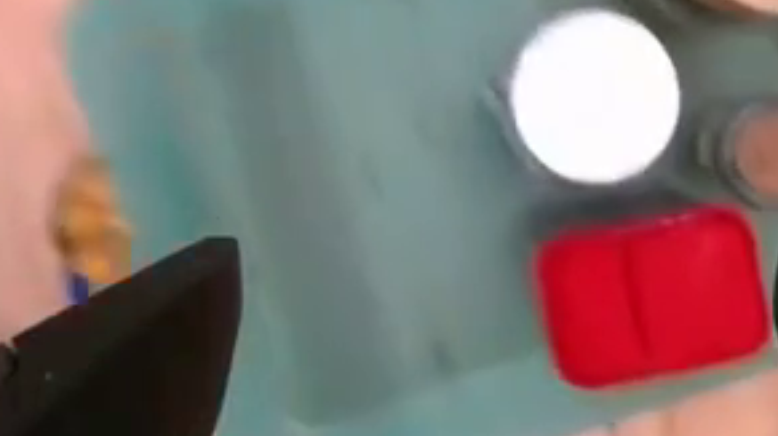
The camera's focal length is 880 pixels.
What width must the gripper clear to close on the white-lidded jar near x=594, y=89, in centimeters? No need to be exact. 5 cm
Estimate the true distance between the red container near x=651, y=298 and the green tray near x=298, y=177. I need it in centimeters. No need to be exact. 15 cm
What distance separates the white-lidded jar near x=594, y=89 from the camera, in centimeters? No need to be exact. 23 cm
